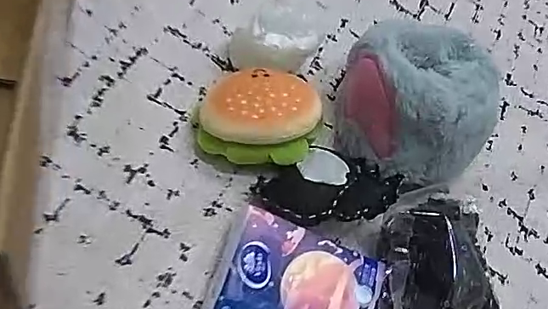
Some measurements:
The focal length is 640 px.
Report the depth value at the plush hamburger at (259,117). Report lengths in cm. 28.8 cm
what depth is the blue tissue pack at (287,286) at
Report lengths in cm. 25.8 cm
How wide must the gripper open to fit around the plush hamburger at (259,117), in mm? 58 mm
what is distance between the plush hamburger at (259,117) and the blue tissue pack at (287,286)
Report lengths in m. 0.081 m
